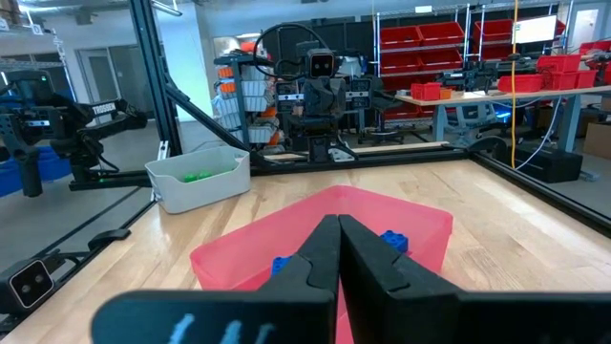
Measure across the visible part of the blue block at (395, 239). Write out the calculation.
Actual span ≈ 3.4 cm
Edges: (384, 232), (407, 247)
Apparent span = sqrt((407 - 384)^2 + (247 - 232)^2) = 27 px
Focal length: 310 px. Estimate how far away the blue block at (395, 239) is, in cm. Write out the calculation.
Distance = focal length * actual span / apparent span = 310 * 3.4 / 27 = 39.0 cm
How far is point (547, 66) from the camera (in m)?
2.341
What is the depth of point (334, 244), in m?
0.080
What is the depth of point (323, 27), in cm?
416.3
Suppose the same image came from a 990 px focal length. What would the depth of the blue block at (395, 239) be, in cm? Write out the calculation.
Distance = focal length * actual span / apparent span = 990 * 3.4 / 27 = 124.7 cm
